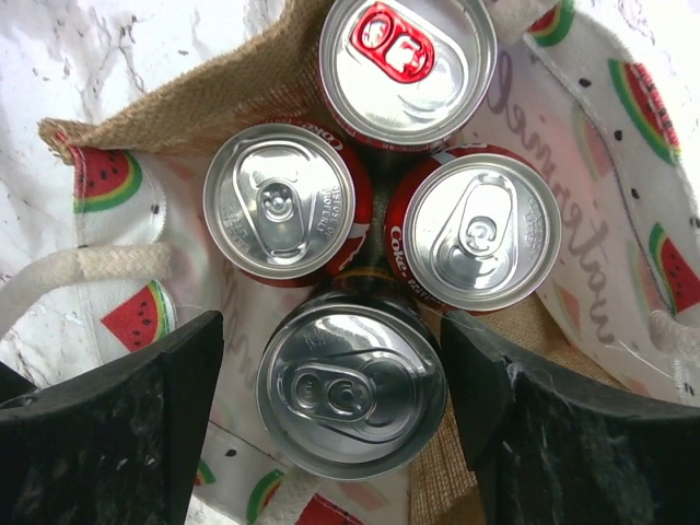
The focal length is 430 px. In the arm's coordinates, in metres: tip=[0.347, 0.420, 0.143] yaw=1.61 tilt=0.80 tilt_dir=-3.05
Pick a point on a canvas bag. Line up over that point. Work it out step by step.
Canvas bag: pixel (584, 117)
Spot straight below the gripper: (332, 317)
Offset right in the image ≈ 0.084 m
Offset up in the image ≈ 0.067 m
Image right, in the arm's axes = (cos(yaw), sin(yaw)) = (cos(1.61), sin(1.61)) = (-0.039, 0.999)
Image up, in the arm's axes = (-sin(yaw), cos(yaw)) = (-0.999, -0.039)
Move = offset right · image right + offset up · image up = 0.084 · (-0.039, 0.999) + 0.067 · (-0.999, -0.039) = (-0.070, 0.081) m
Goal = tip + move = (0.347, 0.420) + (-0.070, 0.081) = (0.277, 0.501) m
Length of the move = √((-0.070)² + 0.081²) = 0.107 m
Lined up already (within 0.02 m)? 0.107 ≥ 0.02, so no
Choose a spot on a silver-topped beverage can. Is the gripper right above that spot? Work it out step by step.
Silver-topped beverage can: pixel (407, 65)
Spot straight below the gripper: (332, 317)
Offset right in the image ≈ 0.024 m
Offset up in the image ≈ 0.079 m
Image right, in the arm's axes = (cos(yaw), sin(yaw)) = (cos(1.61), sin(1.61)) = (-0.039, 0.999)
Image up, in the arm's axes = (-sin(yaw), cos(yaw)) = (-0.999, -0.039)
Move = offset right · image right + offset up · image up = 0.024 · (-0.039, 0.999) + 0.079 · (-0.999, -0.039) = (-0.080, 0.021) m
Goal = tip + move = (0.347, 0.420) + (-0.080, 0.021) = (0.267, 0.441) m
Length of the move = √((-0.080)² + 0.021²) = 0.083 m
Lined up (within 0.02 m)? 0.083 ≥ 0.02, so no
